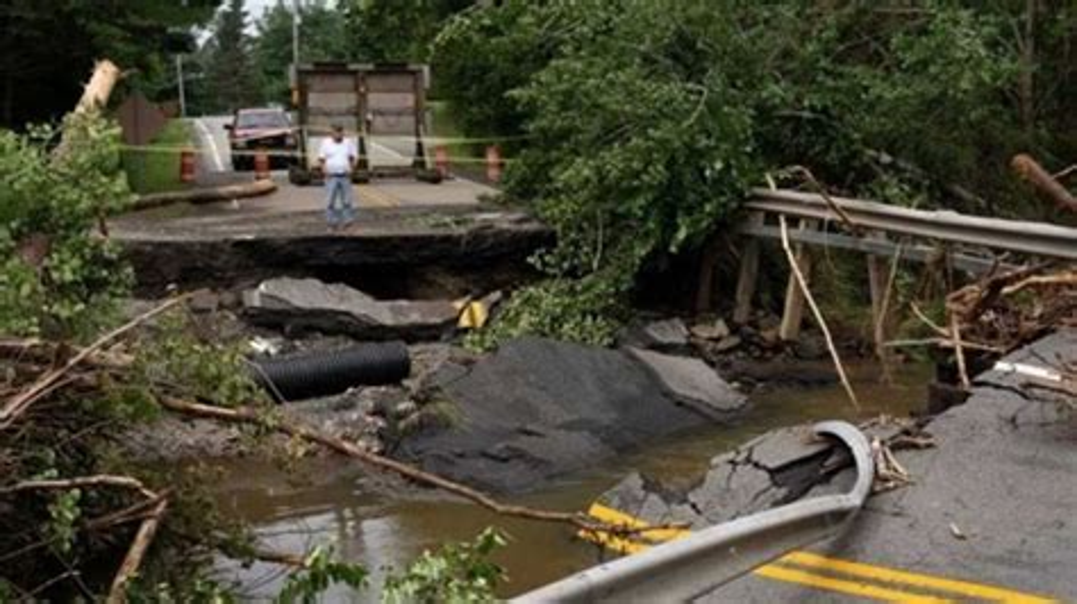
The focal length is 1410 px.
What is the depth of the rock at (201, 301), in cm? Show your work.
Edge pixels: (186, 300), (219, 300)
Real span ≈ 34.2 cm
Span in pixels = 219 - 186 = 33 px
Distance from the camera = focal length × real span / span in pixels = 1410 × 34.2 / 33 = 1461.3 cm
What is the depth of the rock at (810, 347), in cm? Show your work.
Edge pixels: (792, 347), (827, 347)
Real span ≈ 35.7 cm
Span in pixels = 827 - 792 = 35 px
Distance from the camera = focal length × real span / span in pixels = 1410 × 35.7 / 35 = 1438.2 cm
